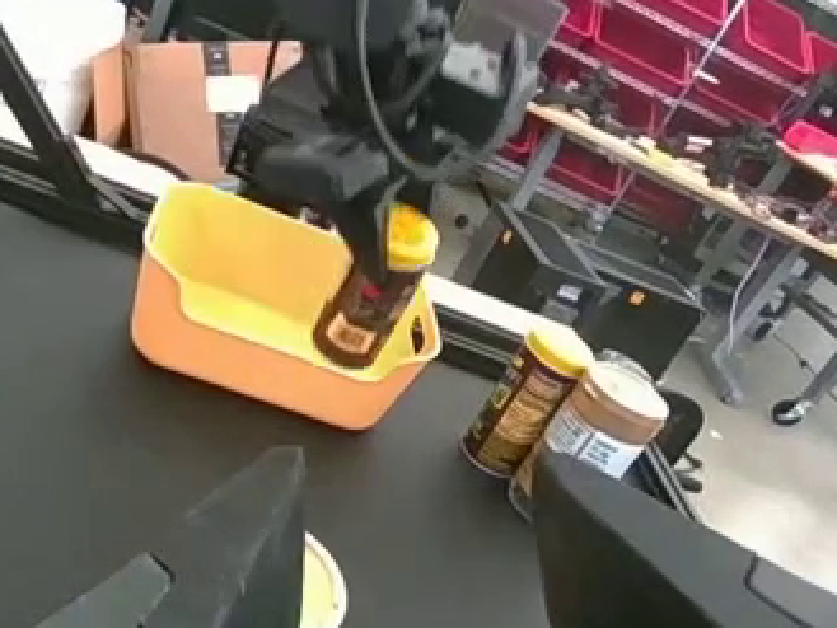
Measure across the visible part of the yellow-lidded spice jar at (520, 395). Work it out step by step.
Real size ~ 4.1 cm
Edge pixels: (500, 381), (550, 416)
Size in pixels = sqrt((550 - 500)**2 + (416 - 381)**2) = 61 px
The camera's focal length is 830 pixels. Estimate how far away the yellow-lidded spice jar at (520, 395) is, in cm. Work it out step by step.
Distance = focal length * real size / size in pixels = 830 * 4.1 / 61 = 55.8 cm
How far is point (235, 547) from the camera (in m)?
0.07
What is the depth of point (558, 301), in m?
2.31
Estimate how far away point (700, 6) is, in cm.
422.5
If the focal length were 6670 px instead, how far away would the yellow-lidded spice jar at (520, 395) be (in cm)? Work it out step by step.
Distance = focal length * real size / size in pixels = 6670 * 4.1 / 61 = 448.3 cm
